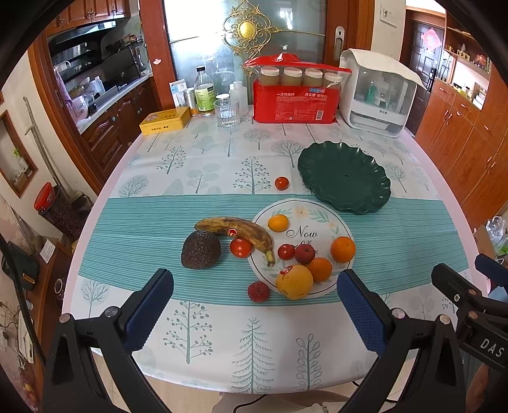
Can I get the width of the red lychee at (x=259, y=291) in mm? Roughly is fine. 33mm
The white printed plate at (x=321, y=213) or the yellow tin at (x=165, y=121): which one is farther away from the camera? The yellow tin
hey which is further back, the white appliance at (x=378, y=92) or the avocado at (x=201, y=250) The white appliance
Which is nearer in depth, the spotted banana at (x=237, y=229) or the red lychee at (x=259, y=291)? The red lychee
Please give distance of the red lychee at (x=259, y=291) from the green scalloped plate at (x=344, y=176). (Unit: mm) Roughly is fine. 336mm
